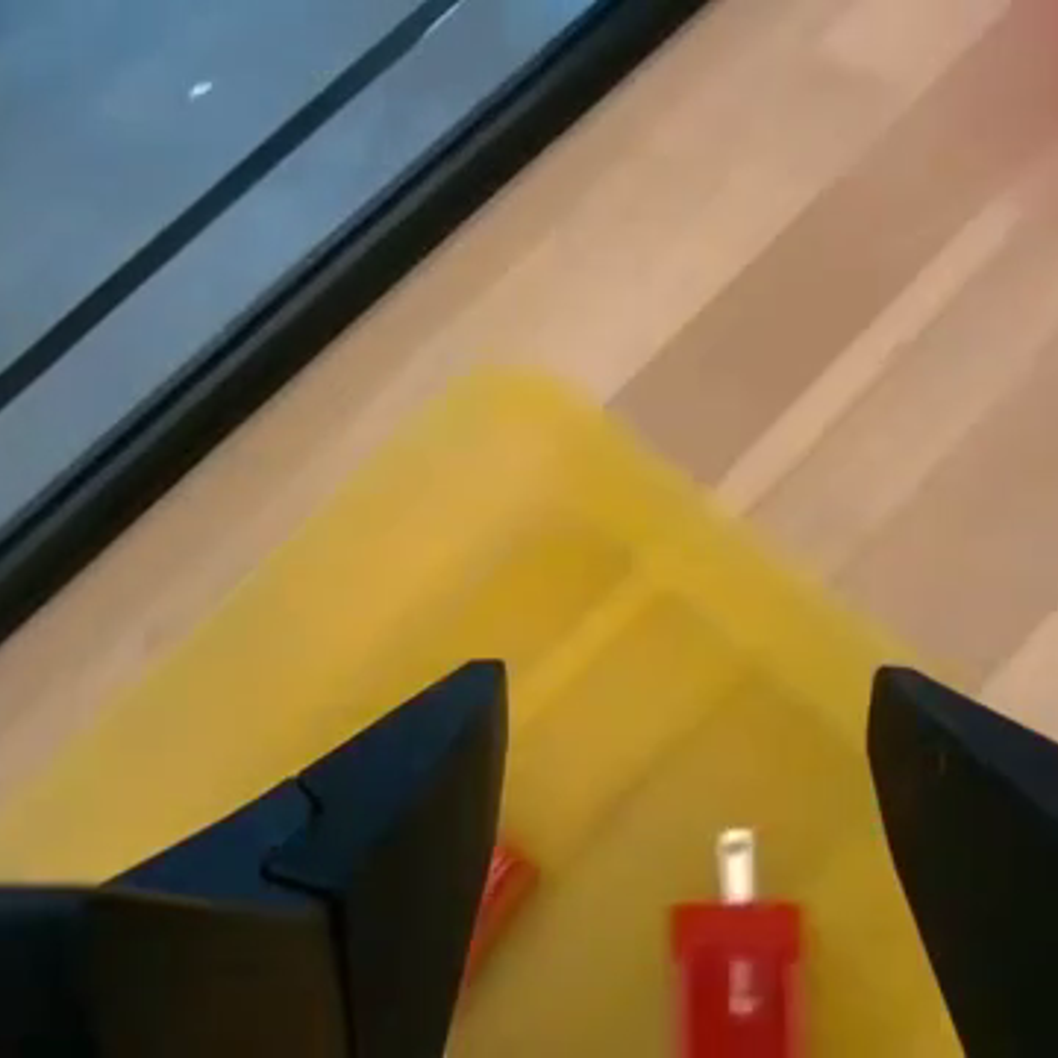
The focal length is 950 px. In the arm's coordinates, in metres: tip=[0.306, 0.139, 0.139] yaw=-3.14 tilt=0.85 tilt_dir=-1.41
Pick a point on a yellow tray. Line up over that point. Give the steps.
Yellow tray: pixel (512, 545)
Where the gripper would land: (736, 867)
Error right in the picture ≈ -0.063 m
Error up in the picture ≈ 0.100 m
Picture right, in the arm's axes = (cos(yaw), sin(yaw)) = (cos(-3.14), sin(-3.14)) = (-1.000, -0.002)
Picture up, in the arm's axes = (-sin(yaw), cos(yaw)) = (0.002, -1.000)
Move = error right × picture right + error up × picture up = -0.063 × (-1.000, -0.002) + 0.100 × (0.002, -1.000) = (0.063, -0.100) m
New position = tip + move = (0.306, 0.139) + (0.063, -0.100) = (0.369, 0.039) m
Distance to move = √(0.063² + (-0.100)²) = 0.118 m
Lined up before moving (within 0.02 m)? 0.118 ≥ 0.02, so no
